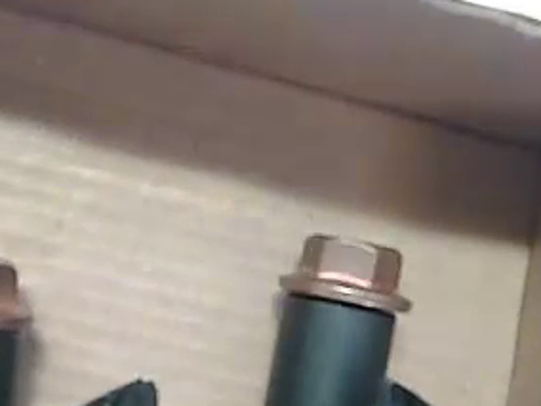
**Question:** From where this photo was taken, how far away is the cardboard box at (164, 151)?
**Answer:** around 14.4 cm

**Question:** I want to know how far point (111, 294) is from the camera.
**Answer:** around 14.0 cm

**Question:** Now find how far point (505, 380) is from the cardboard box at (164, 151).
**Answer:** around 7.2 cm

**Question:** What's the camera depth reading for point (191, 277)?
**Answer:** around 14.4 cm

